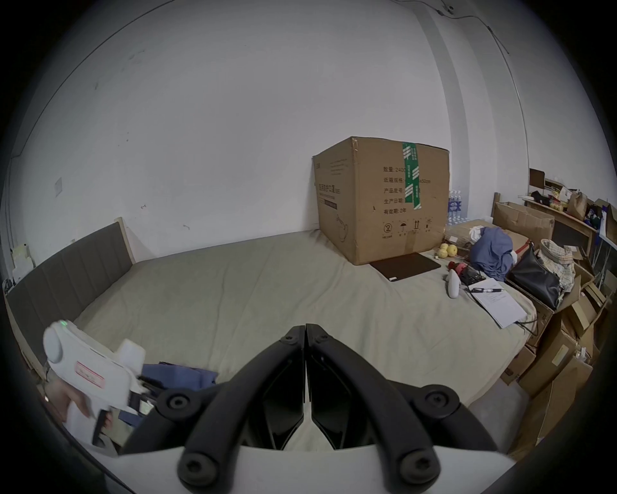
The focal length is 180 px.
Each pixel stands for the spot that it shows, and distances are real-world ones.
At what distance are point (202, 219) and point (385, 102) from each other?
157.6 cm

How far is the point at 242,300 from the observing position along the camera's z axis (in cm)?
55.6

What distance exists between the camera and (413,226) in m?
0.709

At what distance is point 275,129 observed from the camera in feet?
3.213

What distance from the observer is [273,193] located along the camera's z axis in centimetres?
112.4

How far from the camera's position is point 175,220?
1.023 meters

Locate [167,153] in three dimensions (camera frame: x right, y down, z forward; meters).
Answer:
(-0.920, -0.616, 0.858)

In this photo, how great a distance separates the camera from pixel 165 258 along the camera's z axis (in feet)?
3.304

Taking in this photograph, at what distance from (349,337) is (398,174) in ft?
1.950

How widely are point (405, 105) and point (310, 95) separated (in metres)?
0.802

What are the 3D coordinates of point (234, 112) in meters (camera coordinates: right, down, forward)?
(-0.464, -0.840, 0.878)

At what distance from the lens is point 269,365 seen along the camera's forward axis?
0.212 feet

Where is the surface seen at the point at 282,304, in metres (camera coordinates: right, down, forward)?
(-0.077, 0.170, 0.525)

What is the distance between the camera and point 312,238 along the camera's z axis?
108.1 cm

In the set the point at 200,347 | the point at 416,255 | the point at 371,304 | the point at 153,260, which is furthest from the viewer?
the point at 153,260

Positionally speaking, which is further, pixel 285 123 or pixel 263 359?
pixel 285 123

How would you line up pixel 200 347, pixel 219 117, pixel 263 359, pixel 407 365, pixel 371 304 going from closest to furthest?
pixel 263 359 → pixel 407 365 → pixel 200 347 → pixel 371 304 → pixel 219 117

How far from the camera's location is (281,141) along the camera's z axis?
101.6 cm

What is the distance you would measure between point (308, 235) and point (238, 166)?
0.621 meters

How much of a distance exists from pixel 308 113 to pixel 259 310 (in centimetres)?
116.0

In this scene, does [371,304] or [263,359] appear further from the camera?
[371,304]

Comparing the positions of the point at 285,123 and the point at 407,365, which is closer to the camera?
the point at 407,365

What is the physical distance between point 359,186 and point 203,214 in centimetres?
97.6
